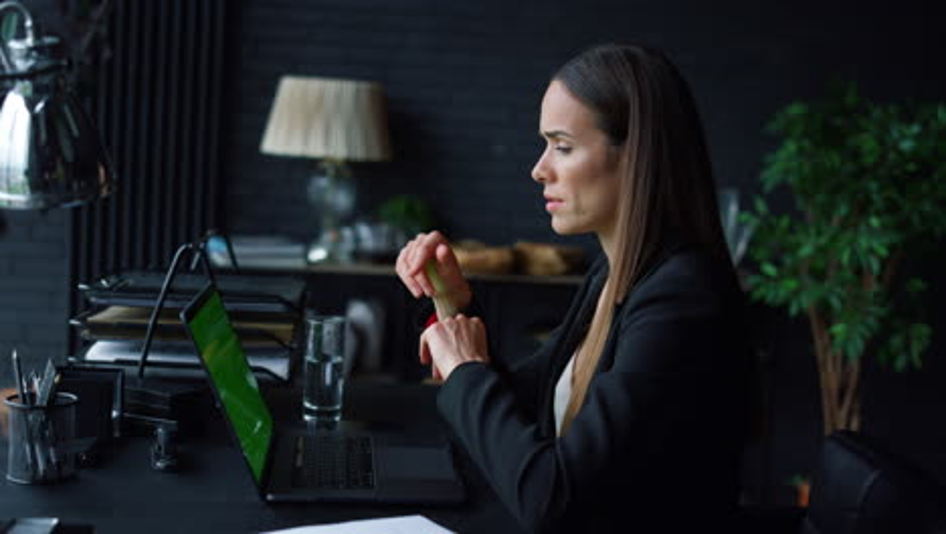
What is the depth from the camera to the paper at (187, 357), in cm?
209.6
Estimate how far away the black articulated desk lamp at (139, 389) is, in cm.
191.3
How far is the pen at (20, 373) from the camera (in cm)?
169.4
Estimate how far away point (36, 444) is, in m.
1.658
